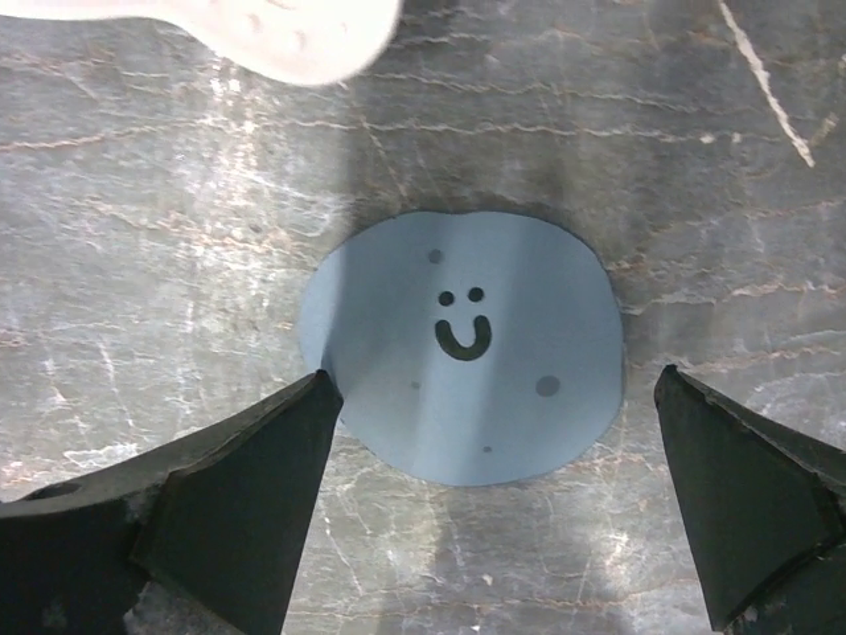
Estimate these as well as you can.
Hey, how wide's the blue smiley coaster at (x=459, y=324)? 0.086 m
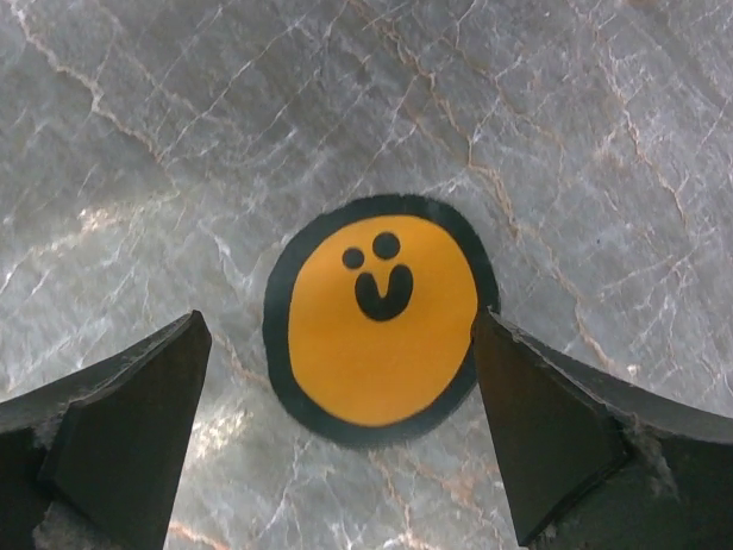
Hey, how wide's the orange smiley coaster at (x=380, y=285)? 0.084 m
